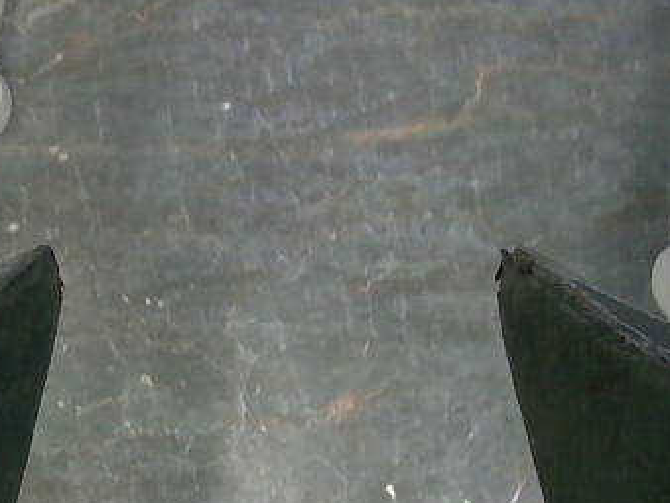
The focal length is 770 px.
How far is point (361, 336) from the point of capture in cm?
48.5

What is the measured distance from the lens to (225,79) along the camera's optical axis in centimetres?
48.8

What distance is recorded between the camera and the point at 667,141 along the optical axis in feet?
1.756

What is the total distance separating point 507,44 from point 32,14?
316mm

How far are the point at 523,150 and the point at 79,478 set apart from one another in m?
0.344

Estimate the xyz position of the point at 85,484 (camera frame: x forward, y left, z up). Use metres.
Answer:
(0.449, 0.145, -0.134)

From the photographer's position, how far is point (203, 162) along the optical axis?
480 millimetres

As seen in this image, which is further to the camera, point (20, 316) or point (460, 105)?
point (460, 105)

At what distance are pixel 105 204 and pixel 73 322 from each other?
0.242 ft

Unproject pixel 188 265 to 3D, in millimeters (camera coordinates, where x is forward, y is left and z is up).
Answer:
(472, 91, -8)

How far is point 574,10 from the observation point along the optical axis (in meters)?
0.535

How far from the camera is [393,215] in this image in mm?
497

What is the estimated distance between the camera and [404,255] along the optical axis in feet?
1.626

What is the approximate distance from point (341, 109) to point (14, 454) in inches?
15.66

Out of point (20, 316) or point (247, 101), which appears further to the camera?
point (247, 101)

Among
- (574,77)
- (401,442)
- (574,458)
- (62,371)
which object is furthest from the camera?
(574,77)

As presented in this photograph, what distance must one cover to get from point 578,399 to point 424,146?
40.1cm

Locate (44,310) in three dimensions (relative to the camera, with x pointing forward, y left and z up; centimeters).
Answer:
(13.9, 5.3, -1.1)

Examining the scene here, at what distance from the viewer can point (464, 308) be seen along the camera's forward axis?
499 mm

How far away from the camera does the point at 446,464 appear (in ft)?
1.595

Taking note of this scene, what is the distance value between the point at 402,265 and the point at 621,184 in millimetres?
162

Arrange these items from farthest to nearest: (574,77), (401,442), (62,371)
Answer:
(574,77)
(401,442)
(62,371)

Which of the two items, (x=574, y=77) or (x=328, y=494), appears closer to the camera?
(x=328, y=494)
